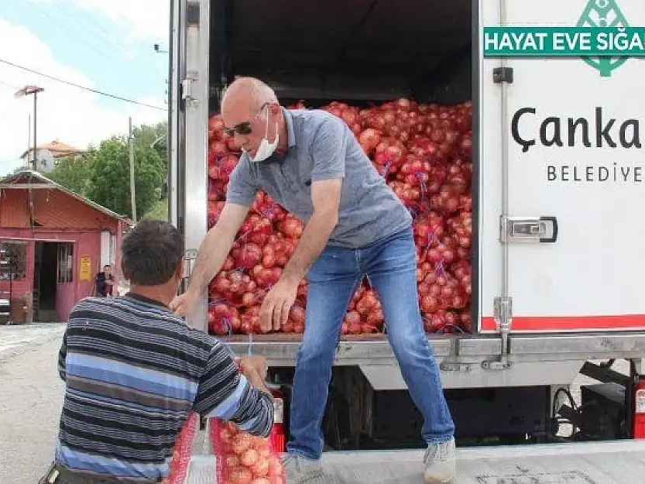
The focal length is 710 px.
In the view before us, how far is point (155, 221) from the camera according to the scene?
2192mm

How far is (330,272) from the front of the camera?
10.7 feet

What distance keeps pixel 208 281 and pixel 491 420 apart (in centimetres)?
185

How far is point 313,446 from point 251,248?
1.25 metres

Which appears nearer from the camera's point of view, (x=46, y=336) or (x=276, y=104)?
(x=276, y=104)

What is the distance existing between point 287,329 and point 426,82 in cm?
342

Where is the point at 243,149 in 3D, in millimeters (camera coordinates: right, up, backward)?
(-328, 383, -2947)

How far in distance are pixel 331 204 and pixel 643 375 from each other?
2006mm

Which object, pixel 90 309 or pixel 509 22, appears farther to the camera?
pixel 509 22

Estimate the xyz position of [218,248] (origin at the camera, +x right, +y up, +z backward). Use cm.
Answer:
(-47, -3, -323)

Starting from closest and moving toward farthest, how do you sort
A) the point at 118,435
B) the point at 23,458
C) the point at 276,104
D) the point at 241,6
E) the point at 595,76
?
the point at 118,435 < the point at 276,104 < the point at 595,76 < the point at 241,6 < the point at 23,458

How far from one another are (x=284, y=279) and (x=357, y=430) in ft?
5.29

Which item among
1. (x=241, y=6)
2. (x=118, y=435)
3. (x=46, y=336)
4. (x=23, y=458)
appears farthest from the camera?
(x=46, y=336)

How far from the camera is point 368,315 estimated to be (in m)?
3.98

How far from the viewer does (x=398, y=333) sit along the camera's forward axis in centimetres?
307

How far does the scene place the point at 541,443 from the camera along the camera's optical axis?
398cm

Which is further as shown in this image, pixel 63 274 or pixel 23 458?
pixel 63 274

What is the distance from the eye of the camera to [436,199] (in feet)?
14.1

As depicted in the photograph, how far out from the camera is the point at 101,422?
6.55 ft

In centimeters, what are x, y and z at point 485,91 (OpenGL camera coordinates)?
(76, 70, -332)

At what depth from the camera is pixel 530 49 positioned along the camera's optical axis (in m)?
3.32

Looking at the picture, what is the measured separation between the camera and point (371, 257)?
3204mm

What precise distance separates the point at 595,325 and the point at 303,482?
1.55m
